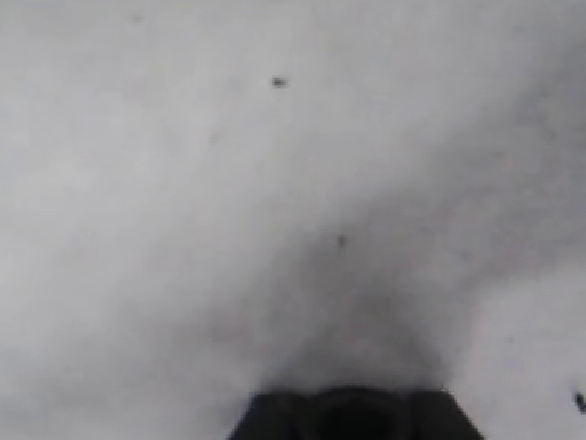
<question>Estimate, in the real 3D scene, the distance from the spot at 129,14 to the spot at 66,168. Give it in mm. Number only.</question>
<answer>22</answer>
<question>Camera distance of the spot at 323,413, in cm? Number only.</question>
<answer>11</answer>
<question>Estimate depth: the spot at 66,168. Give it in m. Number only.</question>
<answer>0.10</answer>
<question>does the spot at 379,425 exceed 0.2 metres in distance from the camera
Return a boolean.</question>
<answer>False</answer>
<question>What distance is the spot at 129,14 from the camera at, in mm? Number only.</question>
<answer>94</answer>
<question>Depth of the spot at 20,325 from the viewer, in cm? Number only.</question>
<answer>11</answer>
